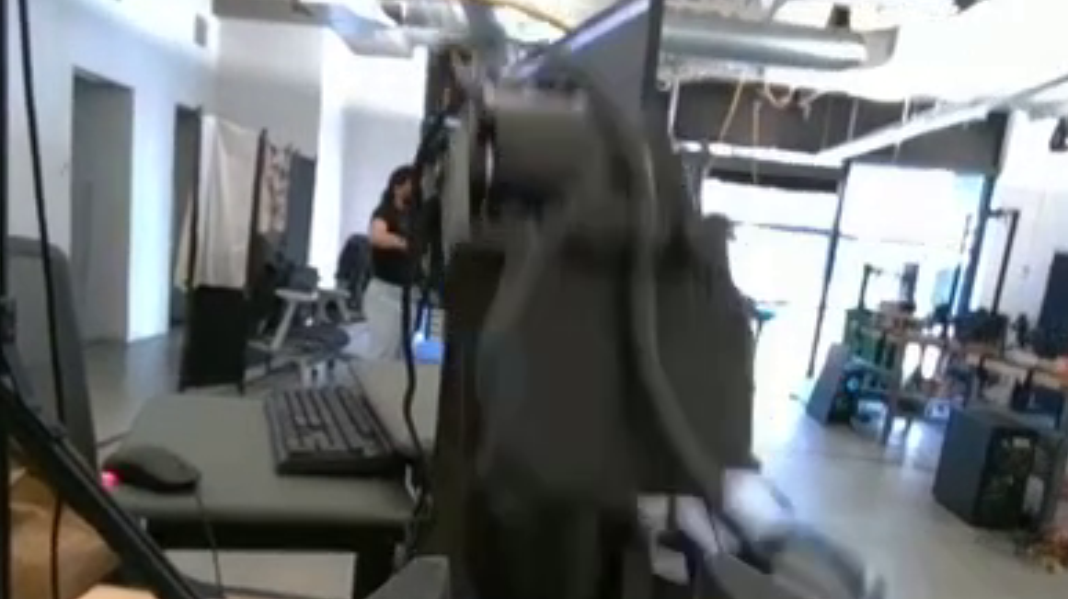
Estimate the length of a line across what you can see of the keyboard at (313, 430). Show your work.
True span ≈ 15.5 cm
Edge pixels: (271, 430), (384, 430)
Span in pixels = 384 - 271 = 113 px
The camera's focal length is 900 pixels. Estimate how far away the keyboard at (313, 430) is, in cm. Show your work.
Distance from the camera = focal length · true span / span in pixels = 900 · 15.5 / 113 = 123.5 cm
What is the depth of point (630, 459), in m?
0.20
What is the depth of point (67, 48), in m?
5.04
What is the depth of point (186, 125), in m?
5.63
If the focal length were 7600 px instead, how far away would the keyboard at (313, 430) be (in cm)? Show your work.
Distance from the camera = focal length · true span / span in pixels = 7600 · 15.5 / 113 = 1042.5 cm
